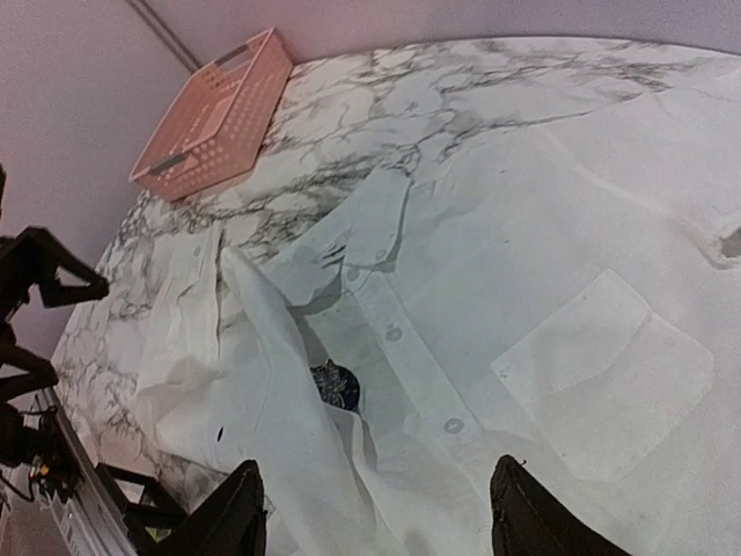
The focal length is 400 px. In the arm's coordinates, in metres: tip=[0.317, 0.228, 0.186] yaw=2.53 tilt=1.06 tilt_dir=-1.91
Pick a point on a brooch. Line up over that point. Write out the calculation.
Brooch: at (337, 385)
Spot straight below the gripper: (487, 483)
Offset right in the image ≈ -0.100 m
Offset up in the image ≈ 0.079 m
Image right, in the arm's axes = (cos(yaw), sin(yaw)) = (cos(2.53), sin(2.53)) = (-0.819, 0.574)
Image up, in the arm's axes = (-sin(yaw), cos(yaw)) = (-0.574, -0.819)
Move = offset right · image right + offset up · image up = -0.100 · (-0.819, 0.574) + 0.079 · (-0.574, -0.819) = (0.037, -0.122) m
Target = tip + move = (0.317, 0.228) + (0.037, -0.122) = (0.354, 0.106) m
Distance to move = √(0.037² + (-0.122)²) = 0.127 m
Lined up already (within 0.02 m)? 0.127 ≥ 0.02, so no
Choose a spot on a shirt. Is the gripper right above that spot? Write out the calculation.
Shirt: at (545, 266)
Spot straight below the gripper: (487, 483)
Offset right in the image ≈ 0.062 m
Offset up in the image ≈ 0.139 m
Image right, in the arm's axes = (cos(yaw), sin(yaw)) = (cos(2.53), sin(2.53)) = (-0.819, 0.574)
Image up, in the arm's axes = (-sin(yaw), cos(yaw)) = (-0.574, -0.819)
Move = offset right · image right + offset up · image up = 0.062 · (-0.819, 0.574) + 0.139 · (-0.574, -0.819) = (-0.131, -0.078) m
Target = tip + move = (0.317, 0.228) + (-0.131, -0.078) = (0.186, 0.150) m
Distance to move = √((-0.131)² + (-0.078)²) = 0.152 m
Lined up (within 0.02 m)? 0.152 ≥ 0.02, so no
